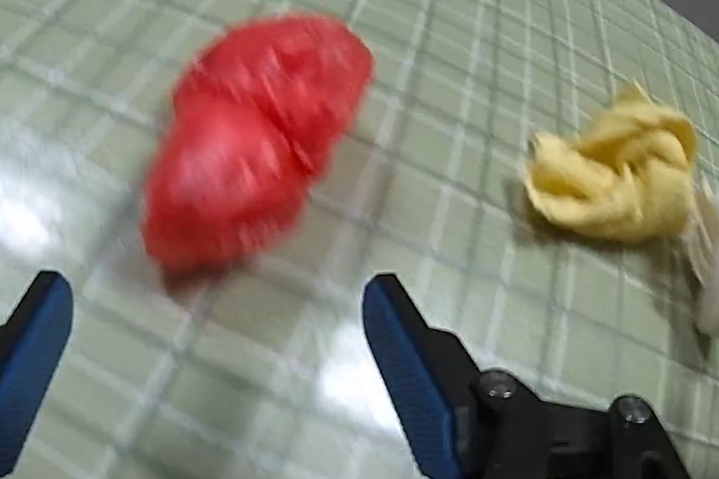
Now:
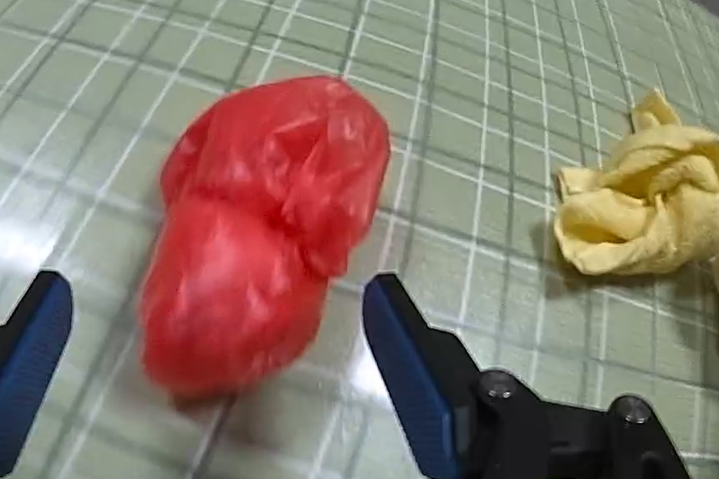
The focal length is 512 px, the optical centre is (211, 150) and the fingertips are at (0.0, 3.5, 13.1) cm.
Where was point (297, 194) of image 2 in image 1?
[290, 98]
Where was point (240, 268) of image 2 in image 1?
[237, 149]
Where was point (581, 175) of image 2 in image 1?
[555, 142]
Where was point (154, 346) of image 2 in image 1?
[158, 216]
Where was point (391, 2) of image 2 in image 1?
out of view
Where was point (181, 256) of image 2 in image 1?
[186, 142]
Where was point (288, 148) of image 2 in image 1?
[286, 62]
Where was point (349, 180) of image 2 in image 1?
[336, 92]
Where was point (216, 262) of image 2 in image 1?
[217, 144]
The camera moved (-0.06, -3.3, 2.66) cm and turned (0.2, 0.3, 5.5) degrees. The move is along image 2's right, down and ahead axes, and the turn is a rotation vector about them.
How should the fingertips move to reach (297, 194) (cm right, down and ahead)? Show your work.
In image 1: (290, 98)
Lens distortion: small
Corrected for the turn = (290, 98) rotated by (-0.2, -0.3, -5.5) degrees = (282, 93)
Disparity in y = 93 - 194 = -101 px
Pixels from centre = 93 - 150 = -57 px
Depth = (focal length * move down - pixels from centre * move ahead) / disparity = (512 * (-3.3) - (-57) * 2.66) / (-101) = (-1689.6 - (-151.62)) / (-101) = -1537.98 / (-101) = 15.2 cm
Right of the camera = (x - centre x) * depth / focal length = (297 - 211) * 15.2 / 512 = 2.6 cm
Down from the camera = (y - centre y) * depth / focal length = (194 - 150) * 15.2 / 512 = 1.3 cm
From the fingertips = (right, down, depth) - fingertips = (2.6, 1.3, 15.2) - (0.0, 3.5, 13.1) = (2.6, -2.2, 2.1) cm
Would the fingertips close on that exact spot? no
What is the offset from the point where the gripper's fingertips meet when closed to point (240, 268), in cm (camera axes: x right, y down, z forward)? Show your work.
In image 1: (237, 149)
Lens distortion: small
Corrected for the turn = (237, 149) rotated by (-0.2, -0.3, -5.5) degrees = (234, 148)
Disparity in y = 148 - 268 = -120 px
Pixels from centre = 148 - 150 = -2 px
Depth = (focal length * move down - pixels from centre * move ahead) / disparity = (512 * (-3.3) - (-2) * 2.66) / (-120) = (-1689.6 - (-5.32)) / (-120) = -1684.28 / (-120) = 14.0 cm
Right of the camera = (x - centre x) * depth / focal length = (240 - 211) * 14.0 / 512 = 0.8 cm
Down from the camera = (y - centre y) * depth / focal length = (268 - 150) * 14.0 / 512 = 3.2 cm
From the fingertips = (right, down, depth) - fingertips = (0.8, 3.2, 14.0) - (0.0, 3.5, 13.1) = (0.8, -0.3, 0.9) cm
Would the fingertips close on that exact spot? maybe
